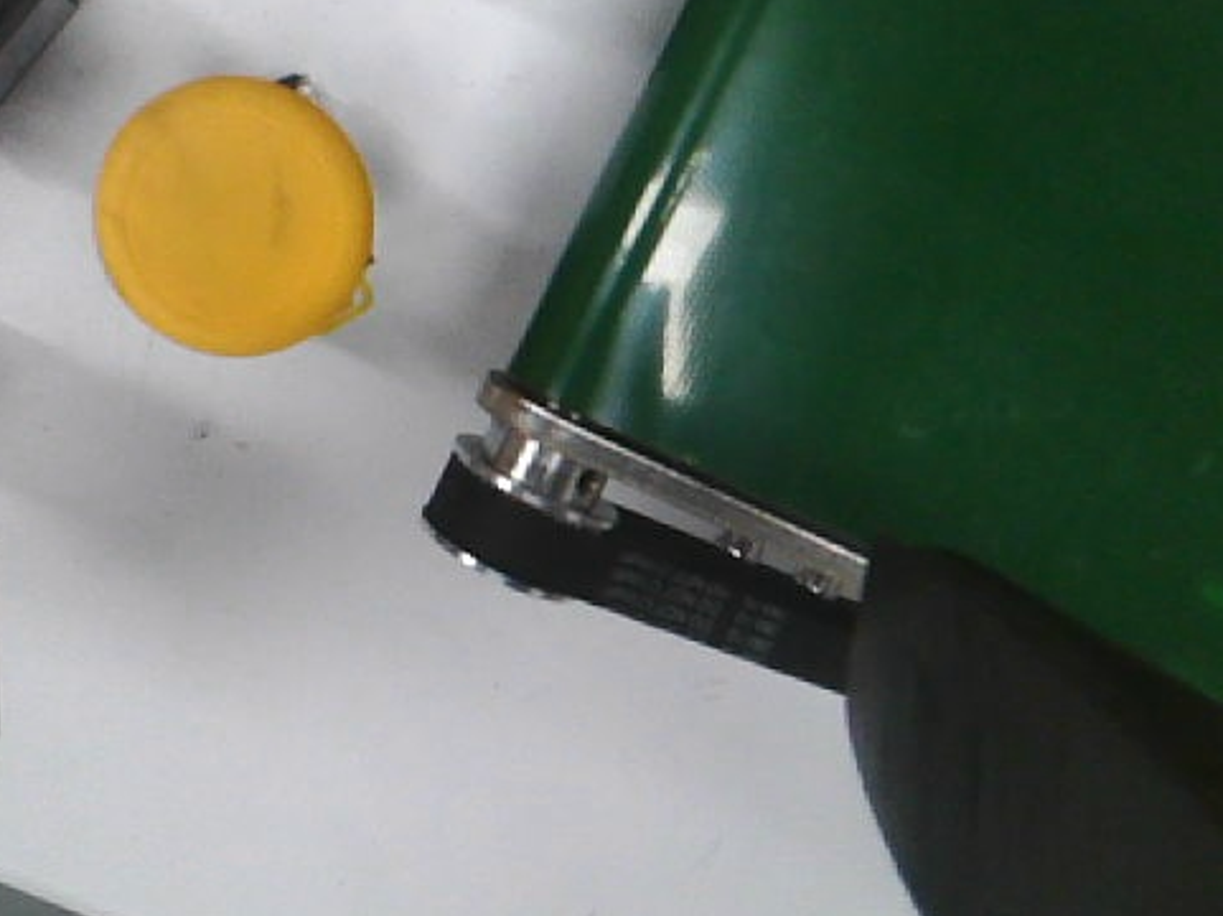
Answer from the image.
the yellow button at (235, 194) grip opening:
38 millimeters
camera depth of the yellow button at (235, 194):
171 millimeters
